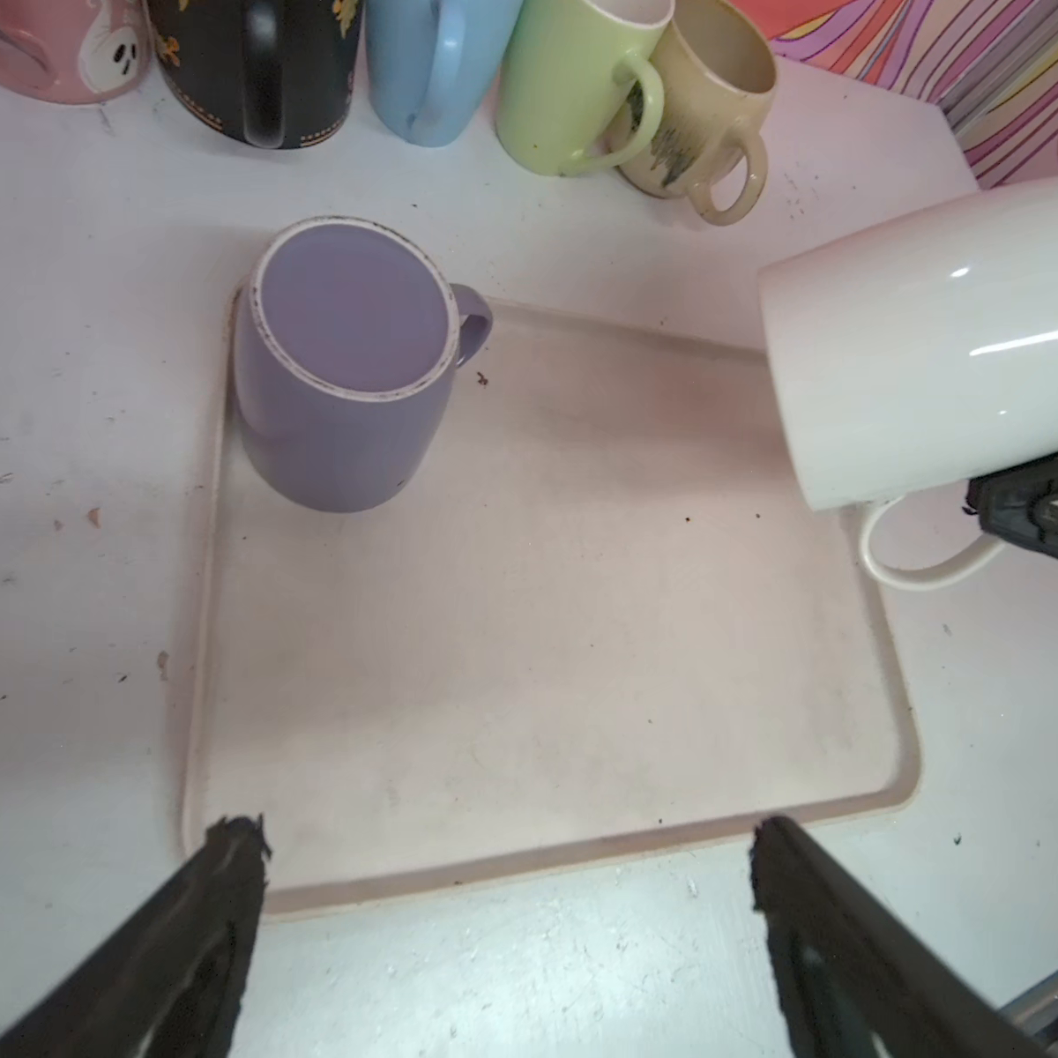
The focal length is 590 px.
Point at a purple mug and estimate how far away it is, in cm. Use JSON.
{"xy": [359, 332], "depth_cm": 21.2}
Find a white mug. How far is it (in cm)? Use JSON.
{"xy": [982, 336], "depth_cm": 16.3}
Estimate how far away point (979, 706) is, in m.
0.39
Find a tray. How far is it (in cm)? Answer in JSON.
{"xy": [559, 663], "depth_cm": 29.0}
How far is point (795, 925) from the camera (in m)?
0.08
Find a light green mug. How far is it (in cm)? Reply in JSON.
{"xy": [577, 60], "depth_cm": 32.3}
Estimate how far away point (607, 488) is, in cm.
33.3
